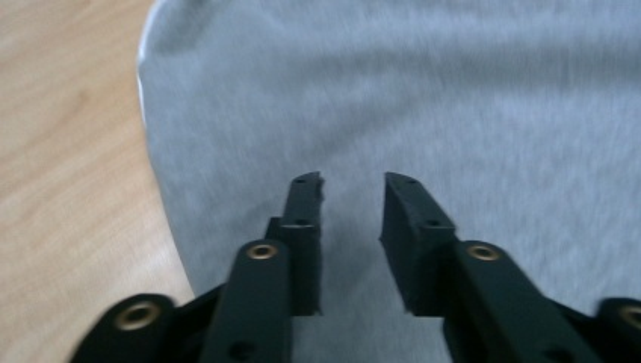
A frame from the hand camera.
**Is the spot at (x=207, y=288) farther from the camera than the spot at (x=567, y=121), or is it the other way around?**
The spot at (x=567, y=121).

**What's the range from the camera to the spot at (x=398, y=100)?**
14 centimeters.

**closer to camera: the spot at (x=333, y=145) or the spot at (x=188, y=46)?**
The spot at (x=333, y=145).

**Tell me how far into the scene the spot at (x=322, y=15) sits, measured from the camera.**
17 centimeters.

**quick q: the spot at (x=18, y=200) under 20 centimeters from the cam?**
Yes.

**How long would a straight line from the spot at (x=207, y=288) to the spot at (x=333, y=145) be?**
7 centimeters.

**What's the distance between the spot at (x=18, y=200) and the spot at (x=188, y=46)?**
10 centimeters.

